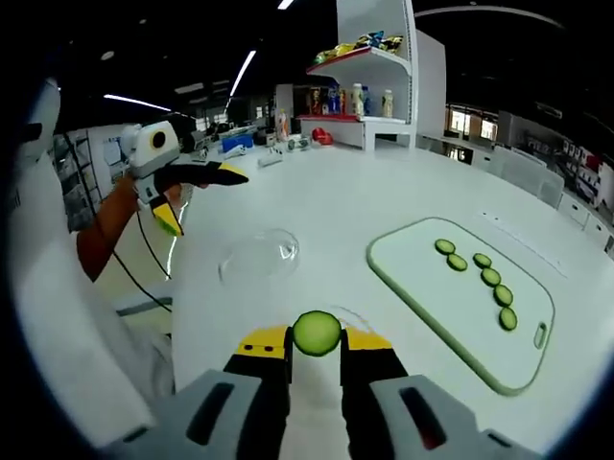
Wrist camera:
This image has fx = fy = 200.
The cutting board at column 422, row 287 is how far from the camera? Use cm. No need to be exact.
20 centimetres
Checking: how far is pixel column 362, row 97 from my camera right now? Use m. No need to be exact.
0.83 metres
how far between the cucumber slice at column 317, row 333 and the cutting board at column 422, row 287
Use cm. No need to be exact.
15 centimetres
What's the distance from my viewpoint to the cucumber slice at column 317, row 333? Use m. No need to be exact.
0.11 metres
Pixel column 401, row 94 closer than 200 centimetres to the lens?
yep
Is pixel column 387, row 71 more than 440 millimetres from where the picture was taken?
yep
